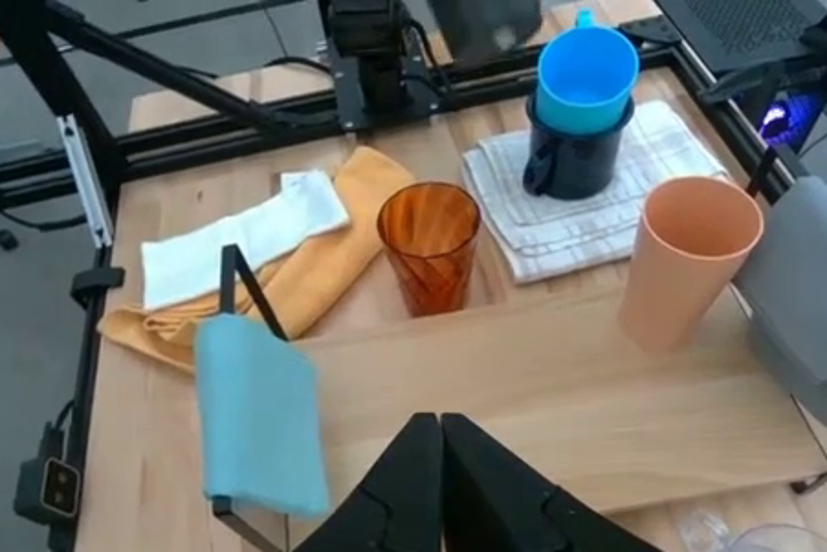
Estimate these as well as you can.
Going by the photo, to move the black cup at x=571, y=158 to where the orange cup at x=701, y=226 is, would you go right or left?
right
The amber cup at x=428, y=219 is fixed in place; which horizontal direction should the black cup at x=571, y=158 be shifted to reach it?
left
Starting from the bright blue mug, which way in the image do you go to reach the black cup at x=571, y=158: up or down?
down
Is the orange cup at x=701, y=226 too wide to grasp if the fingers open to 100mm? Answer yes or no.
no
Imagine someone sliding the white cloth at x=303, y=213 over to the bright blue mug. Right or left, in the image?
right
